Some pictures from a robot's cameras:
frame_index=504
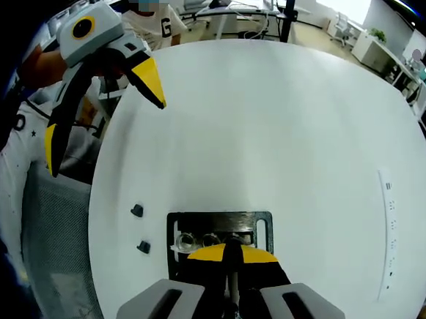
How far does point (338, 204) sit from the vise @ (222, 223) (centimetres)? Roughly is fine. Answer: 19
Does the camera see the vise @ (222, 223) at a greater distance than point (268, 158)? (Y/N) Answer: N
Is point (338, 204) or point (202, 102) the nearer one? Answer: point (338, 204)
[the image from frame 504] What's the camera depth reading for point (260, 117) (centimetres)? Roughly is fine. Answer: 25
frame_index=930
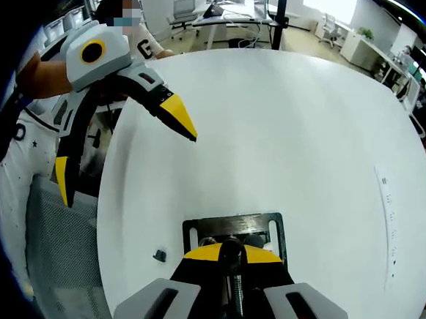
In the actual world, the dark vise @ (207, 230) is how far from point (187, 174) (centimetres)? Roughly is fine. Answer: 11
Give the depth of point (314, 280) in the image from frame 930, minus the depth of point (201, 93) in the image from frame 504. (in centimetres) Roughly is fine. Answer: -15
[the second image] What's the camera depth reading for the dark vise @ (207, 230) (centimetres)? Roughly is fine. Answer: 16
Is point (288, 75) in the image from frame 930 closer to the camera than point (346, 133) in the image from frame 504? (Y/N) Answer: N
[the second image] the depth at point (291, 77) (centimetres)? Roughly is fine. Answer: 34
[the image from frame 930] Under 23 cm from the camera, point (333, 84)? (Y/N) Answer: N
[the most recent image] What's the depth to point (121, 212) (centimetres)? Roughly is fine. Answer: 22
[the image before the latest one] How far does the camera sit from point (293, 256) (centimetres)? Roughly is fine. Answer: 16
